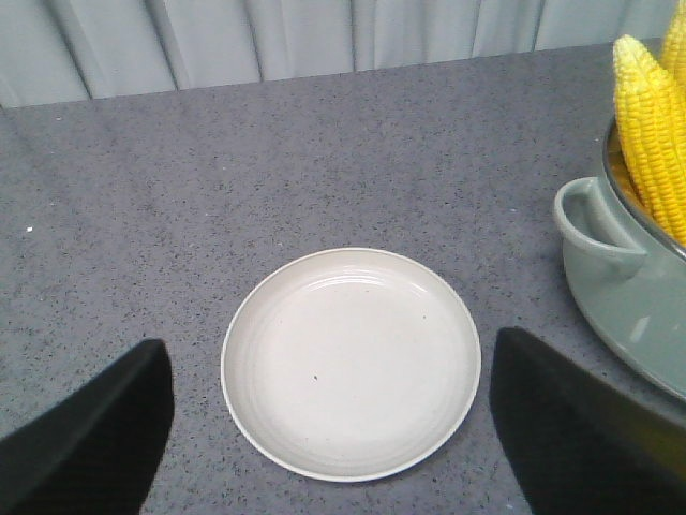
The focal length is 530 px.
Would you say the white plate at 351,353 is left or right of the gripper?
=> right
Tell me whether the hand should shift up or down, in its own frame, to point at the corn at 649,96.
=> up
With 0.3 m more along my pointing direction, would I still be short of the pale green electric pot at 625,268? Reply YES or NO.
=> NO
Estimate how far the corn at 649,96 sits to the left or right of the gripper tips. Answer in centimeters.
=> 20.2 cm to the right
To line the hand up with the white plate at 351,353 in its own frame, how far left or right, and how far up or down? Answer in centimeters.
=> 1.9 cm to the right, 16.9 cm down
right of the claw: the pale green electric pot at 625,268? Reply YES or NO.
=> YES
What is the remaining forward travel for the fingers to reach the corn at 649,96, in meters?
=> 0.239 m
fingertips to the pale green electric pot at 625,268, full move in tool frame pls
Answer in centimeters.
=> 18.7 cm to the right, 7.1 cm down, 19.9 cm forward
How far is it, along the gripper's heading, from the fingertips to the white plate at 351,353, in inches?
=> 9.9 in
